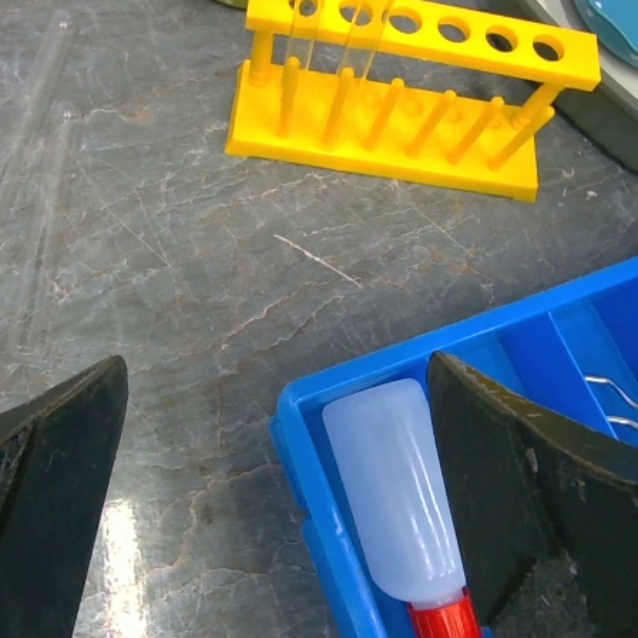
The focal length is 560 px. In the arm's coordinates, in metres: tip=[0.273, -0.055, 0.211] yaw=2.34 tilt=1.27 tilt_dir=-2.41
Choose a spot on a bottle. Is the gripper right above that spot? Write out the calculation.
Bottle: pixel (378, 427)
Where the gripper would land: (239, 454)
Gap right in the picture ≈ 0.070 m
Gap up in the picture ≈ 0.007 m
Picture right, in the arm's axes = (cos(yaw), sin(yaw)) = (cos(2.34), sin(2.34)) = (-0.696, 0.718)
Picture up, in the arm's axes = (-sin(yaw), cos(yaw)) = (-0.718, -0.696)
Move = gap right × picture right + gap up × picture up = 0.070 × (-0.696, 0.718) + 0.007 × (-0.718, -0.696) = (-0.054, 0.045) m
Goal = tip + move = (0.273, -0.055) + (-0.054, 0.045) = (0.219, -0.010) m
Length of the move = √((-0.054)² + 0.045²) = 0.070 m
Lined up (within 0.02 m)? 0.070 ≥ 0.02, so no
